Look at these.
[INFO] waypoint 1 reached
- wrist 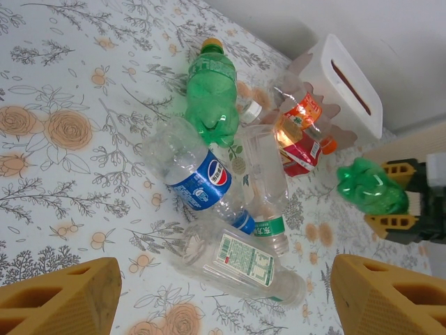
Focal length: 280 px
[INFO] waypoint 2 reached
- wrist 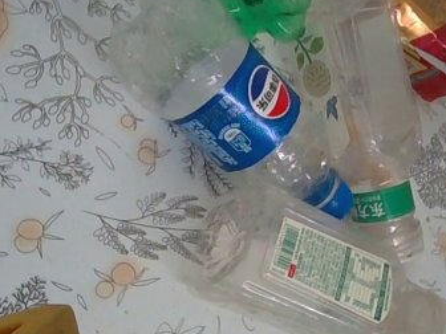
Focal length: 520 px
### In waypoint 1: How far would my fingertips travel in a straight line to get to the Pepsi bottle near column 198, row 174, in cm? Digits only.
17.3

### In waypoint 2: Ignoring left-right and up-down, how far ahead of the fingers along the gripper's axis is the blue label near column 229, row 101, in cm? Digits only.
15.3

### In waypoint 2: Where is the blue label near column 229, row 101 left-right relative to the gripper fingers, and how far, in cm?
2.2 to the left

